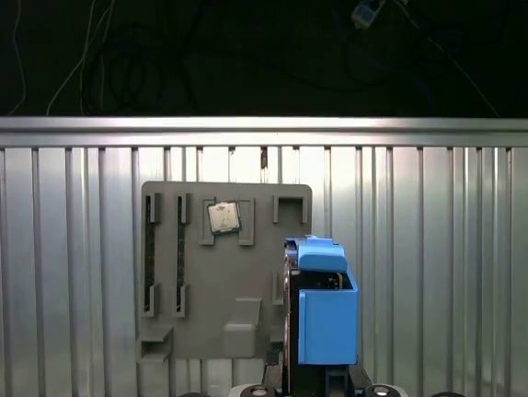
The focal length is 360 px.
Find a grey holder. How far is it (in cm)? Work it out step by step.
Position in the image: (209, 295)
Edges: (222, 358), (226, 184)
Apparent size = sqrt((226 - 222)^2 + (358 - 184)^2) = 174 px
Real size: about 21.6 cm
Depth = focal length * real size / apparent size = 360 * 21.6 / 174 = 44.7 cm
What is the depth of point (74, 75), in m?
1.231
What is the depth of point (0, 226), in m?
0.438
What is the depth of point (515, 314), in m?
0.476
